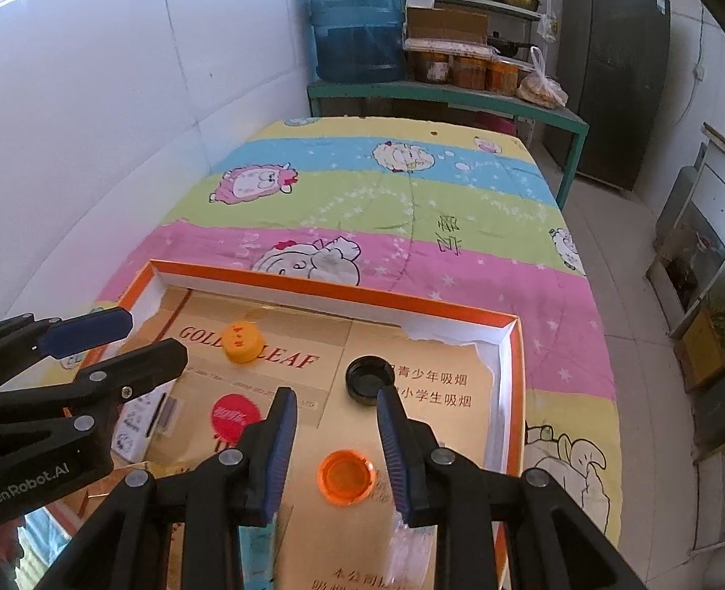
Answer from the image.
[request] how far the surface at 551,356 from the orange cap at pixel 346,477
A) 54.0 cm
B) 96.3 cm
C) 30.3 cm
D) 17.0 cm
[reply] D
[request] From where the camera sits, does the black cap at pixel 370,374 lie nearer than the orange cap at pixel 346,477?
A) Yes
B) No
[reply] B
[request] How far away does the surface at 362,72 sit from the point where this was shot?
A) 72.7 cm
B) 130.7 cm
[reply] A
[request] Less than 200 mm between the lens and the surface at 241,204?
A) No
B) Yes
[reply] A
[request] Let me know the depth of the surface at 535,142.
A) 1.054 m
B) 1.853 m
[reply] B
